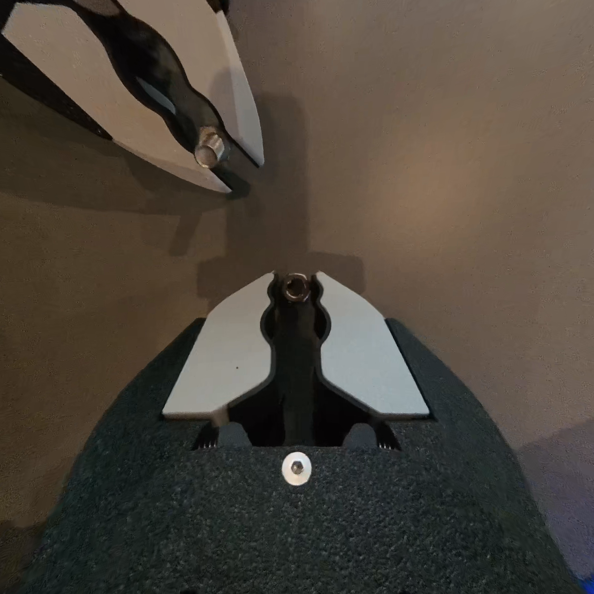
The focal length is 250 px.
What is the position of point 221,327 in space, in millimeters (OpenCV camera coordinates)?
(-27, 11, 89)

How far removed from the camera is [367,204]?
0.15 m

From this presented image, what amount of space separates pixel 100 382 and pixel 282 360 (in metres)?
0.10

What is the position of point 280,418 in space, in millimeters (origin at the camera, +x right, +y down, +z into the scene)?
(-10, 70, 143)

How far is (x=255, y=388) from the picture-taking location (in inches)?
2.66

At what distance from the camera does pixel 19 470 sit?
134 mm

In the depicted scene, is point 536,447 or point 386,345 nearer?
point 386,345

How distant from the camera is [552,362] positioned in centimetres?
15.1

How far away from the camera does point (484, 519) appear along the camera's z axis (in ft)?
0.14

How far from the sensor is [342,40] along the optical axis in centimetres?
16.2

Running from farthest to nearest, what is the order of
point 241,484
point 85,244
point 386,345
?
point 85,244
point 386,345
point 241,484

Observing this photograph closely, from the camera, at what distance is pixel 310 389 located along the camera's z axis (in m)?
0.14

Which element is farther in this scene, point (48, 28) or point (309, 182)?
point (309, 182)

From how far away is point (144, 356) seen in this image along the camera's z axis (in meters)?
0.14

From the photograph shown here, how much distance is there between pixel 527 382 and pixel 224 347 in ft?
0.59

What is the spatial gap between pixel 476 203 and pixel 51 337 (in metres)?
0.27

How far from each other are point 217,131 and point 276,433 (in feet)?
0.53

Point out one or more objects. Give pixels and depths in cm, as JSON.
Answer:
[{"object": "bolt", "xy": [208, 152], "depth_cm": 10.0}, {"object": "steel hex nut", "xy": [295, 286], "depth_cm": 14.5}]
